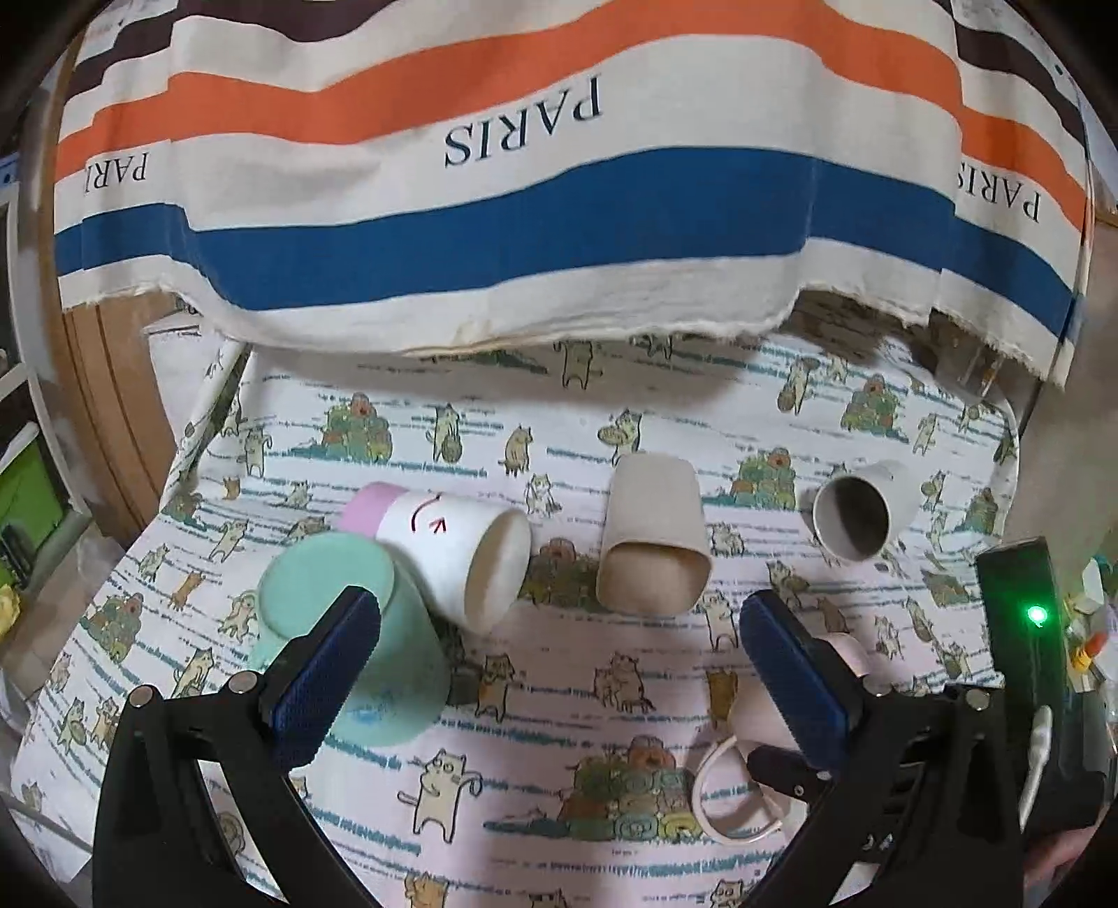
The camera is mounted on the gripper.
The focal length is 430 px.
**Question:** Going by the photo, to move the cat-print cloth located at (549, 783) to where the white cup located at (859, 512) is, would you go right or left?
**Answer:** Right.

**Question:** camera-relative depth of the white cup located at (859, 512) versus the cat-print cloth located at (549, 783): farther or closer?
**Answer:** Farther.

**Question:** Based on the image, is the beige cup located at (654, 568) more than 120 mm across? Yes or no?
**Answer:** No.

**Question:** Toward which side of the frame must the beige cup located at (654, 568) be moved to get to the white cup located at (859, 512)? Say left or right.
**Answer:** Right.

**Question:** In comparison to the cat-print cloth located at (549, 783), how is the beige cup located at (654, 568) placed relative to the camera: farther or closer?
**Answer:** Farther.

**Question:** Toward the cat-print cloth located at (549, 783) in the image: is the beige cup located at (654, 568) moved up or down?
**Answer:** Down.

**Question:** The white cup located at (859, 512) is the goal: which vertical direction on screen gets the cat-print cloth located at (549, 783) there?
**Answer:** Up.

